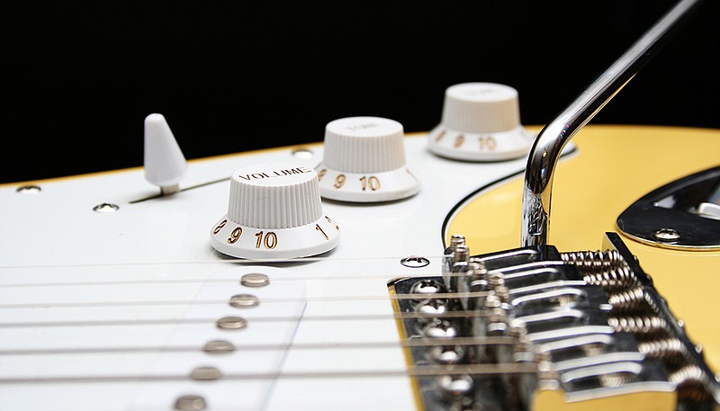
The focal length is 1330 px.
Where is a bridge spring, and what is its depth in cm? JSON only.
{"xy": [594, 261], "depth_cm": 24.6}
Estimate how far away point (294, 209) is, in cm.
26.9
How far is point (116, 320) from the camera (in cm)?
24.3
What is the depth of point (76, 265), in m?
0.267
